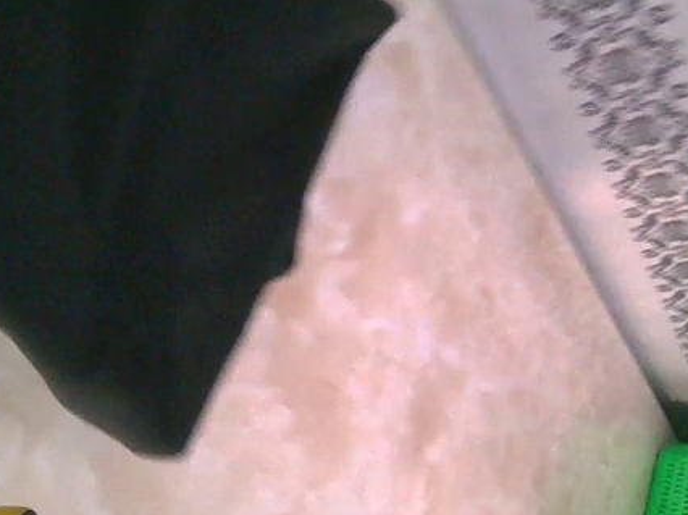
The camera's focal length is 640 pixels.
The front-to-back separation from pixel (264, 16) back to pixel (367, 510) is 8.9 centimeters.
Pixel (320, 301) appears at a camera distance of 29.2 centimeters.
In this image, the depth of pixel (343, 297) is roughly 30.4 centimeters.
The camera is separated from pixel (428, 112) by 36.6 centimeters.
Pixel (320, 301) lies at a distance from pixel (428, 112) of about 13.9 centimeters.
